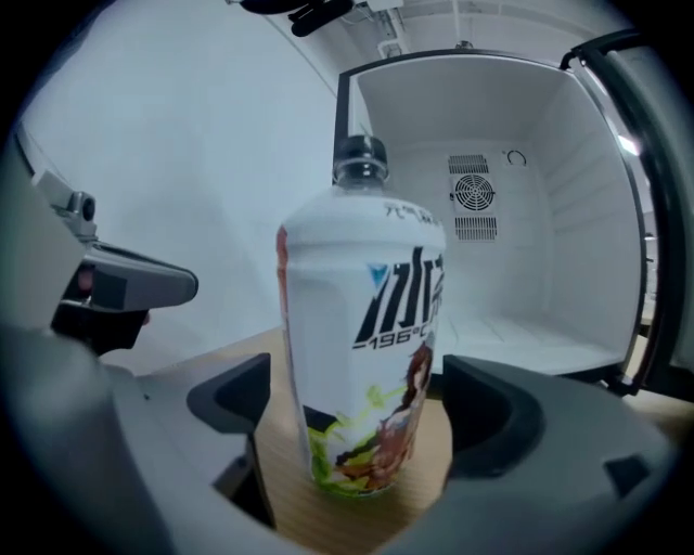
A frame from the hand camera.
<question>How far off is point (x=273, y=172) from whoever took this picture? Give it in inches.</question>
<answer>20.1 inches</answer>
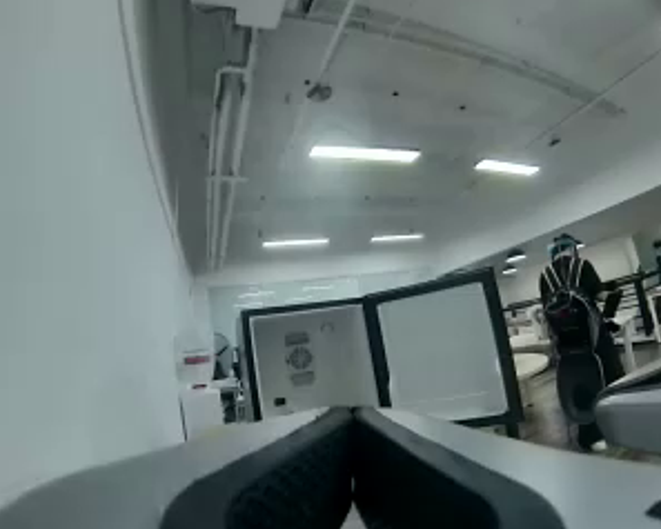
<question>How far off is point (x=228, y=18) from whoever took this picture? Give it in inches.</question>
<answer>66.3 inches</answer>
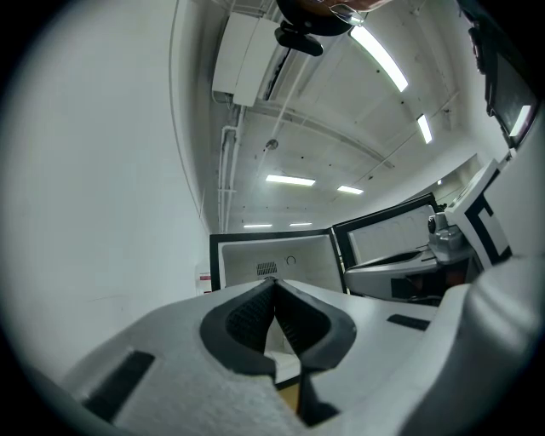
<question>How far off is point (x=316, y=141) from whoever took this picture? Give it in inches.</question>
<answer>107.6 inches</answer>
